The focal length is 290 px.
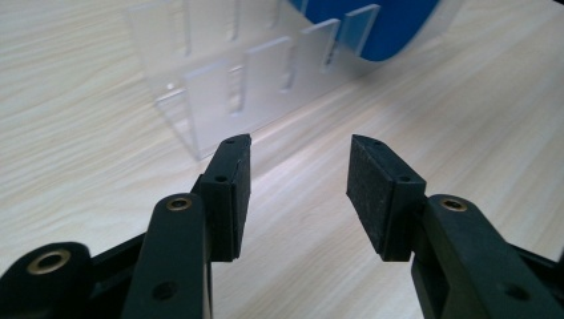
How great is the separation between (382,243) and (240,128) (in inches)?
5.13

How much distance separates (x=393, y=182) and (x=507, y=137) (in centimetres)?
21.8

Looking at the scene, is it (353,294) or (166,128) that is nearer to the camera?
(353,294)

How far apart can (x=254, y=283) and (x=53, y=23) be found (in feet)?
0.934

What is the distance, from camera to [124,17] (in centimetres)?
27.0

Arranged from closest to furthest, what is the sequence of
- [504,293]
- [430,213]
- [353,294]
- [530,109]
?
[504,293], [430,213], [353,294], [530,109]

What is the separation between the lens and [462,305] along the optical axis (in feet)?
0.176

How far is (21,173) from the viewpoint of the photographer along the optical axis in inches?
6.73

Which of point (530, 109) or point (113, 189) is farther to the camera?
point (530, 109)

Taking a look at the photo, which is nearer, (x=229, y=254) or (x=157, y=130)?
(x=229, y=254)

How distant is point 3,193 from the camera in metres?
0.163

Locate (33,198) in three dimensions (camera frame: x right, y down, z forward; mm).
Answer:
(-141, 22, 163)

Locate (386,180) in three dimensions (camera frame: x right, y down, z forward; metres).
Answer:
(0.029, 0.006, 0.080)

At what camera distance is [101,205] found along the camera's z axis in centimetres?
16.5

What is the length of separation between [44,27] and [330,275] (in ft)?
1.012

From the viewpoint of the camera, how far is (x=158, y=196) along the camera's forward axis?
0.565ft

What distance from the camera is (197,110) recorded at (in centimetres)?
15.5

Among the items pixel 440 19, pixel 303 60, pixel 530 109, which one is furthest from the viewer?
pixel 440 19

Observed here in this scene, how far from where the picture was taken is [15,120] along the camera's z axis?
0.192m

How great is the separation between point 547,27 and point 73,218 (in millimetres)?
515

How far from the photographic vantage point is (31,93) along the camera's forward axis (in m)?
0.206

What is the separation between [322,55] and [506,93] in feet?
0.633

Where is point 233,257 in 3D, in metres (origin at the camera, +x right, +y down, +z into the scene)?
(-0.014, 0.029, 0.086)
